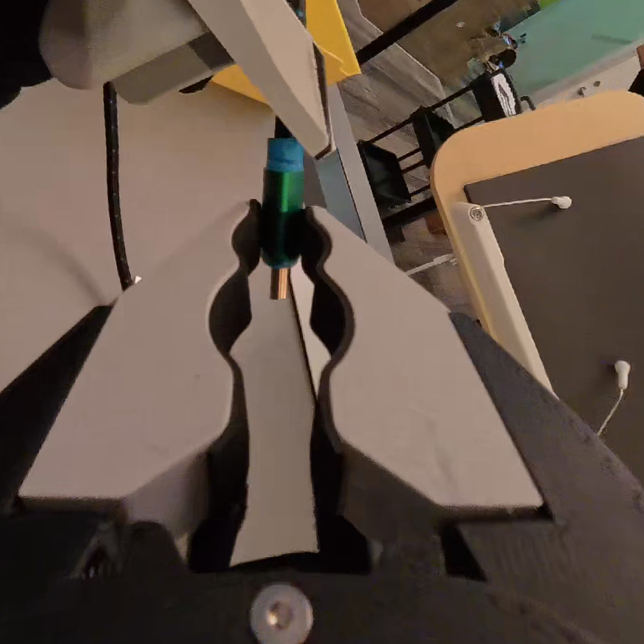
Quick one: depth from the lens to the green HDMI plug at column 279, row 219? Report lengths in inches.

It's 5.3 in away.

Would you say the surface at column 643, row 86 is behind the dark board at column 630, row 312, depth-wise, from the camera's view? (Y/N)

Y.

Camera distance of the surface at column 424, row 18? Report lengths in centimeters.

The camera is 171.4 cm from the surface at column 424, row 18.

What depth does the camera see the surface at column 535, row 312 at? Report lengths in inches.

Roughly 16.9 in.

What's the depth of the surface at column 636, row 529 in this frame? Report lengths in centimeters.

Depth: 6.8 cm.

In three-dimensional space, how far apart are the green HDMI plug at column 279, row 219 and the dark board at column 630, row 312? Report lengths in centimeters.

Straight line: 40.7 cm.

